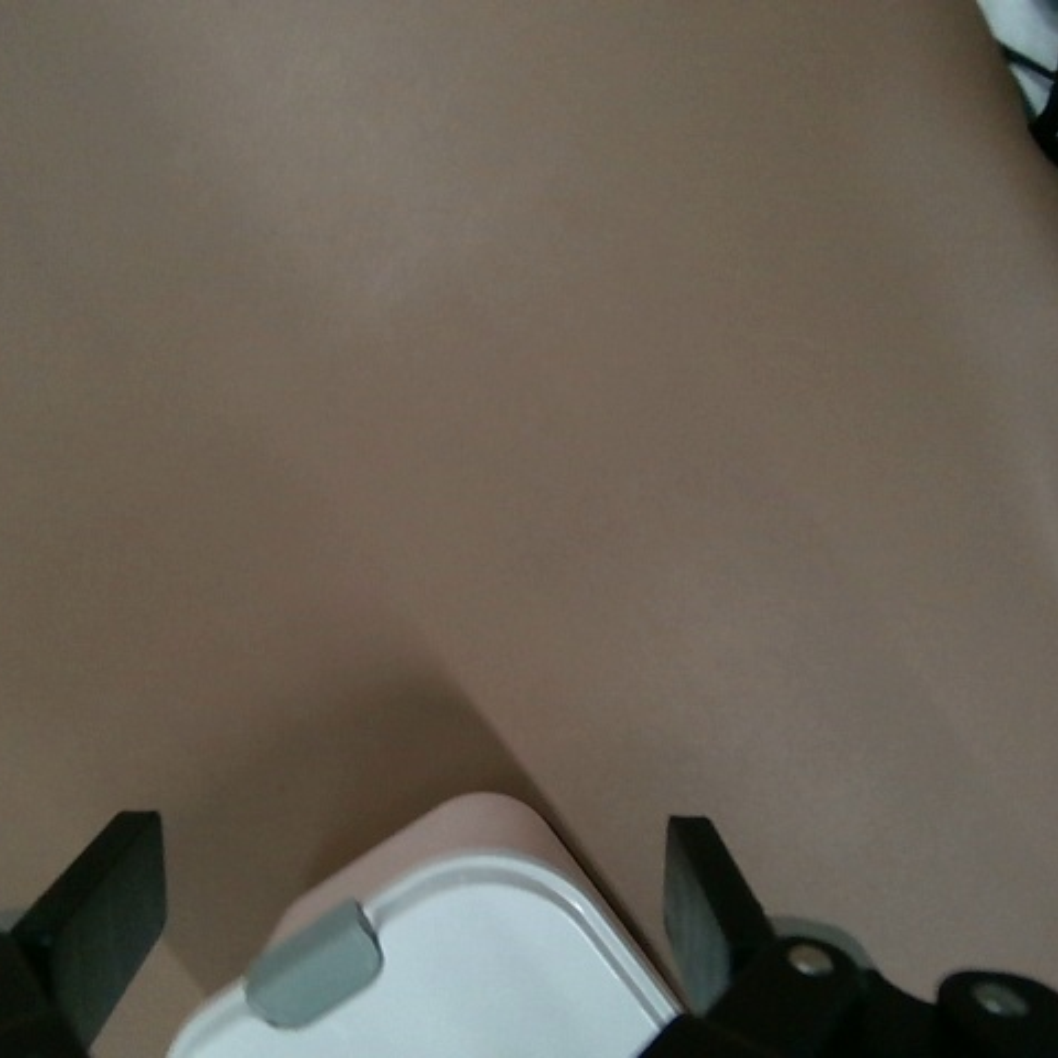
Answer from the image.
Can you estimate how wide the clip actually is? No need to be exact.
4 centimeters
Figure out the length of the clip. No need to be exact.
7 centimeters
